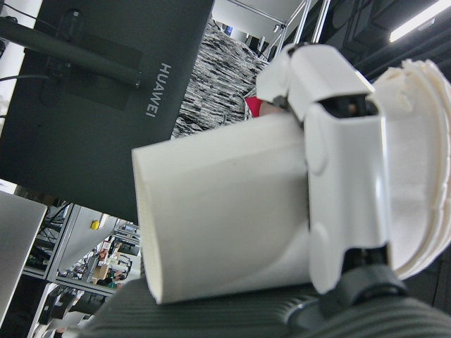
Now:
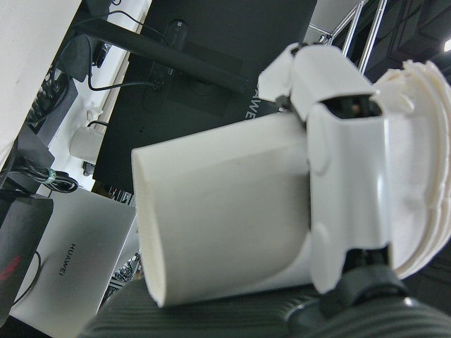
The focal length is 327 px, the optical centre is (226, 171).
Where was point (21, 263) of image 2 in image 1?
out of view
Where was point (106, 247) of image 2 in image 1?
[13, 246]
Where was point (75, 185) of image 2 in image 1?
out of view
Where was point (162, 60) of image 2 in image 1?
[48, 52]
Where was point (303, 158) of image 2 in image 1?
moved
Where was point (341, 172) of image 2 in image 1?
moved
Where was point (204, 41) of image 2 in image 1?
[102, 32]
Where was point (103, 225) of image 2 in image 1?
[10, 223]
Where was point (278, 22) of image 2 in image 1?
[177, 14]
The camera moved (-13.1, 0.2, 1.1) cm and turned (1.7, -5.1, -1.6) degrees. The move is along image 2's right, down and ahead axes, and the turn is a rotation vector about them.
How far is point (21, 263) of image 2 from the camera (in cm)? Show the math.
Same point in image 1: out of view, so can't triangulate
Depth by eye ≈ 62.1 cm
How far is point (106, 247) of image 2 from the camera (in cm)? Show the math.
Same point in image 1: (13, 246)
Lens distortion: small
With the camera's turn undone = (13, 246) rotated by (-1.7, 5.1, 1.6) degrees = (49, 247)
Parallax in x = 49 − 106 = -57 px
Pixels from centre = 49 − 226 = -177 px
Depth = (focal length × move right − pixels from centre × move ahead) / parallax = (327 × (-13.1) − (-177) × 1.1) / (-57) = (-4283.7 − (-194.7)) / (-57) = -4089 / (-57) = 71.7 cm
